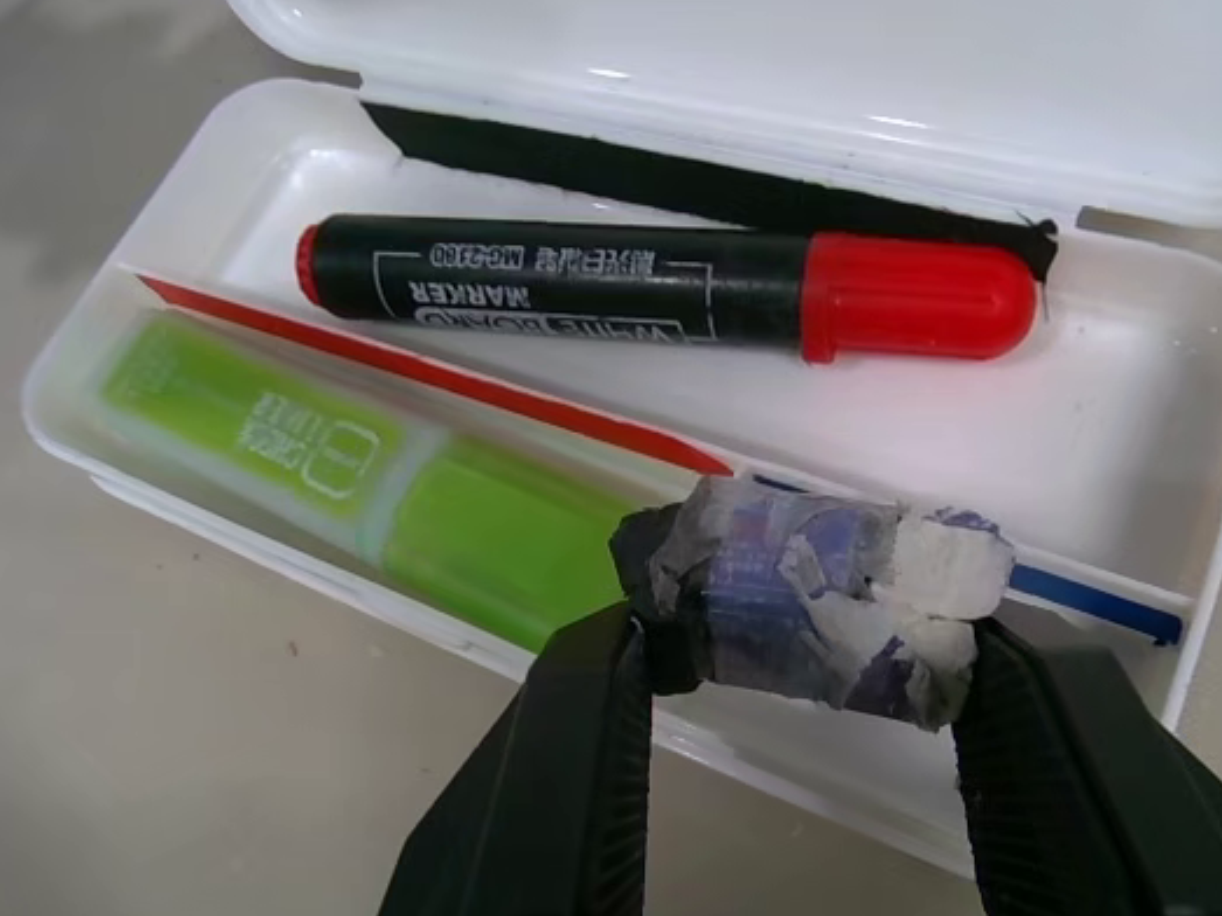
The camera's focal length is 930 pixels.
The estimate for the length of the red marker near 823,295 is 123 mm.
